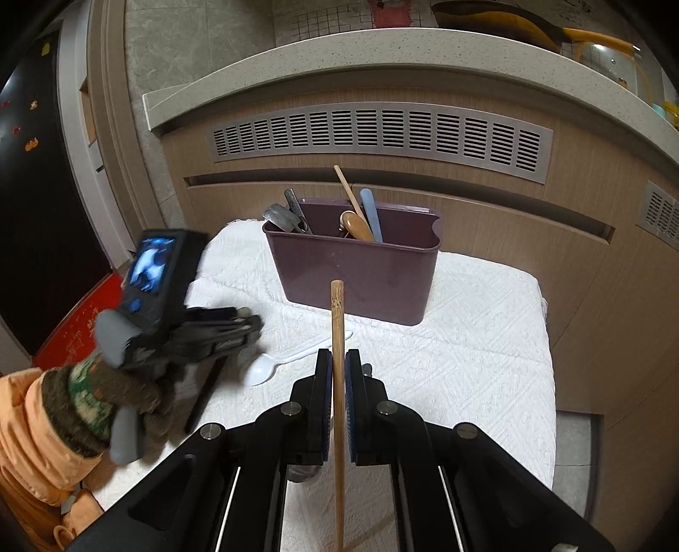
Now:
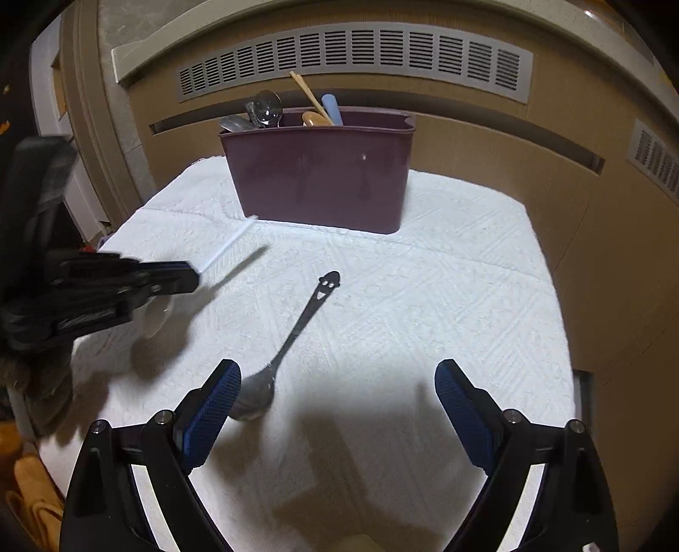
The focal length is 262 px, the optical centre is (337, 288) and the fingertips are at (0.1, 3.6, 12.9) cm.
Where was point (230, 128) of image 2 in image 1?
[274, 221]
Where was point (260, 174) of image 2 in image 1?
[303, 270]
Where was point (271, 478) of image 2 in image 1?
[317, 521]
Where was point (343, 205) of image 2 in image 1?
[375, 302]
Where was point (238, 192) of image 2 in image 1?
[282, 280]
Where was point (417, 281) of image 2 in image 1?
[434, 373]
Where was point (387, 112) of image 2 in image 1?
[417, 208]
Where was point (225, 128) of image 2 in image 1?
[270, 220]
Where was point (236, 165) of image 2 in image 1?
[281, 259]
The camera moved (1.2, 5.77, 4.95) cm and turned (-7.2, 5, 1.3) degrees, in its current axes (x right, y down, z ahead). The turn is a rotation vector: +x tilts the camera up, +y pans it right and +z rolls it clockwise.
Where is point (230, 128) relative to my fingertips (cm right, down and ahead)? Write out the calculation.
In image 1: (274, 221)
Lens distortion: too large to triangulate
Depth by eye ≈ 22.4 cm
Right of the camera ≈ -11.5 cm
Down from the camera ≈ -17.0 cm
From the fingertips = (right, down, depth) - fingertips = (-11.5, -17.0, 22.4) - (0.1, 3.6, 12.9) = (-11.6, -20.6, 9.5) cm
Between the fingers? no
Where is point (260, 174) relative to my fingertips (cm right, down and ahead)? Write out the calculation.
In image 1: (303, 270)
Lens distortion: too large to triangulate
Depth by eye ≈ 23.3 cm
Right of the camera ≈ -7.6 cm
Down from the camera ≈ -11.2 cm
From the fingertips = (right, down, depth) - fingertips = (-7.6, -11.2, 23.3) - (0.1, 3.6, 12.9) = (-7.7, -14.8, 10.4) cm
Between the fingers? no
